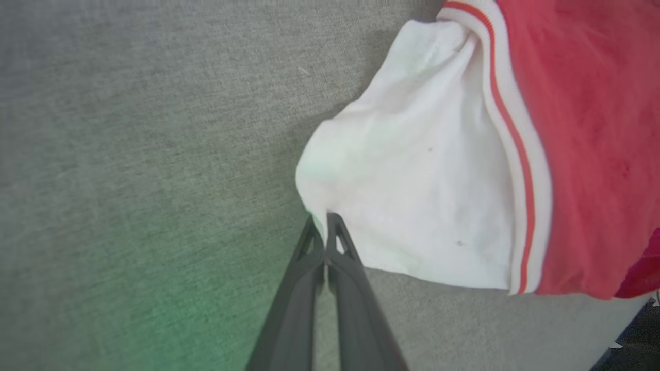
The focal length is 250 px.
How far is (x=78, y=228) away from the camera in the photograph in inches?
3.82

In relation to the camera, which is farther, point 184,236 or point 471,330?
point 471,330

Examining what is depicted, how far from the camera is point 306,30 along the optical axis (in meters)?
0.133

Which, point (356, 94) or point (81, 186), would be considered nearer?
point (81, 186)

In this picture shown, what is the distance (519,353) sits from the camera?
0.529ft

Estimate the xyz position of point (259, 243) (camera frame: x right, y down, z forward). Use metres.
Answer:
(-0.032, 0.029, 0.115)

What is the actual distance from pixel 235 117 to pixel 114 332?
0.336 ft

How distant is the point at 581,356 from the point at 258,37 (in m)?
0.319

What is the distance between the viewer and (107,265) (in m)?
0.099

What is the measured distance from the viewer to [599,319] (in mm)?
192

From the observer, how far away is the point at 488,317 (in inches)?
6.01

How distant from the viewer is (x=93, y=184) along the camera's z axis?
0.328ft

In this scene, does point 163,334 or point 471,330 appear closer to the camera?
point 163,334

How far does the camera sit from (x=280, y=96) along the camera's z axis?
0.409 ft

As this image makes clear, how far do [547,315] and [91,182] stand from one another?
277mm

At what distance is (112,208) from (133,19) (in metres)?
0.086

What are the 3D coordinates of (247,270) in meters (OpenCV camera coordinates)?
(-0.037, 0.041, 0.113)

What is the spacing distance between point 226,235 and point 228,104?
0.060 meters

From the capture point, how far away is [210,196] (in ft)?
0.365

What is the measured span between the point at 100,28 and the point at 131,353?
0.141 m

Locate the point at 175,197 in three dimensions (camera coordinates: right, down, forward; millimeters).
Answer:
(-66, 8, 108)
